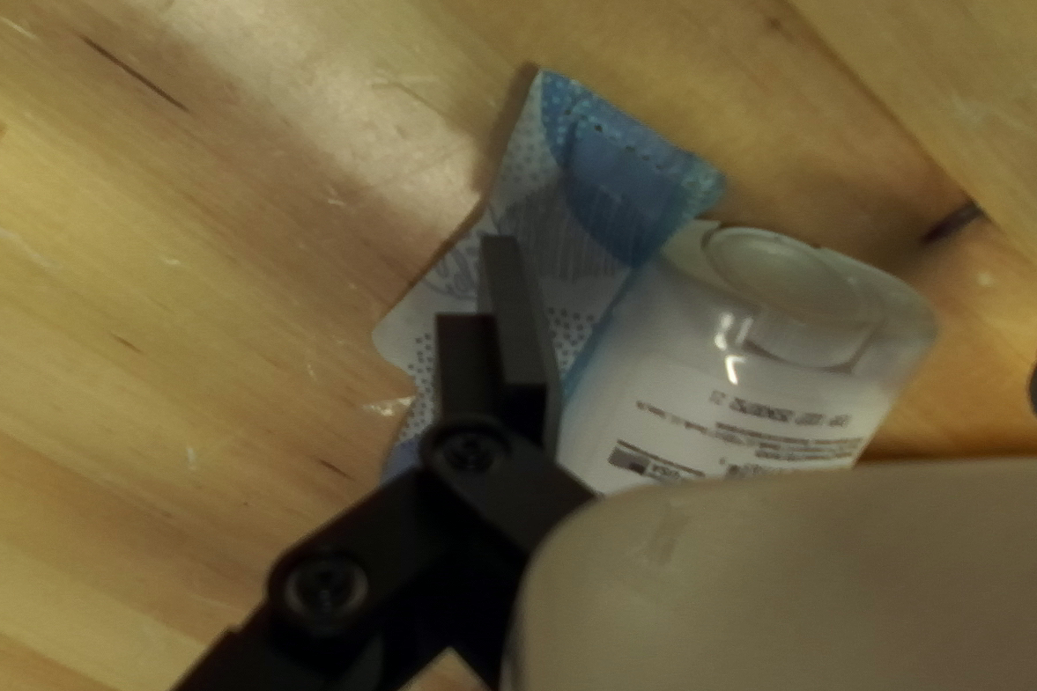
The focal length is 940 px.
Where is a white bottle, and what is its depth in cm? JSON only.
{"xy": [765, 339], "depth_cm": 15.0}
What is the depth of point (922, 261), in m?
0.18
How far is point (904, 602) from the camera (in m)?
0.07
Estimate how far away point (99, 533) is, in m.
0.23
